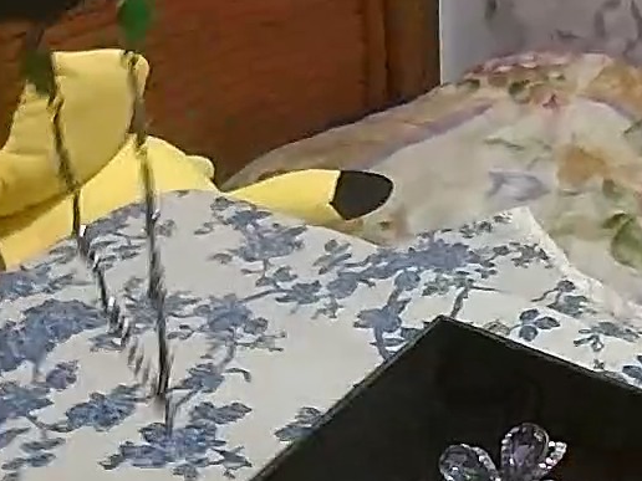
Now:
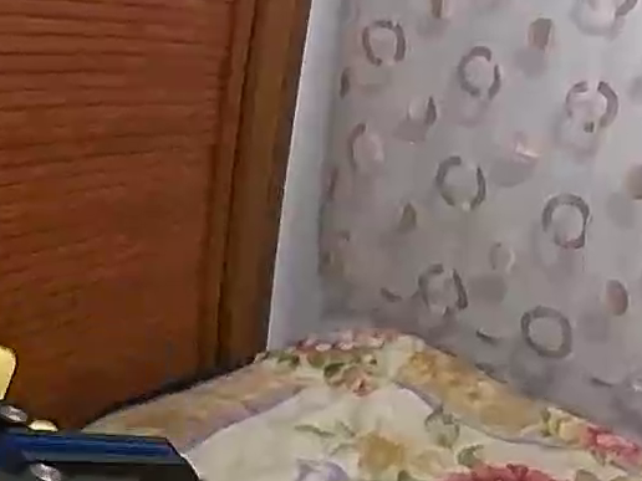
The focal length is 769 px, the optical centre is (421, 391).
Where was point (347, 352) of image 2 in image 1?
[531, 70]
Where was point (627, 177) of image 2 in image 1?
out of view
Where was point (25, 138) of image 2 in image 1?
out of view
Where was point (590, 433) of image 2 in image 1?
out of view
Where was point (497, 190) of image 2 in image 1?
out of view
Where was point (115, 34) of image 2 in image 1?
out of view
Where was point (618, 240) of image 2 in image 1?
out of view
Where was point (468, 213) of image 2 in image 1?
out of view
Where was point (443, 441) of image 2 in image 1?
out of view
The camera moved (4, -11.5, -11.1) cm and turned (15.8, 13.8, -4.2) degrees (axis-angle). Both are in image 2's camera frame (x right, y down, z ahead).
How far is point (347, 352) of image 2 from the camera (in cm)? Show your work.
Same point in image 1: (531, 70)
Lens distortion: too large to triangulate
Depth ~ 146.1 cm
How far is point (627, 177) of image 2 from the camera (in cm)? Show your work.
Same point in image 1: out of view, so can't triangulate
Depth ~ 193.5 cm
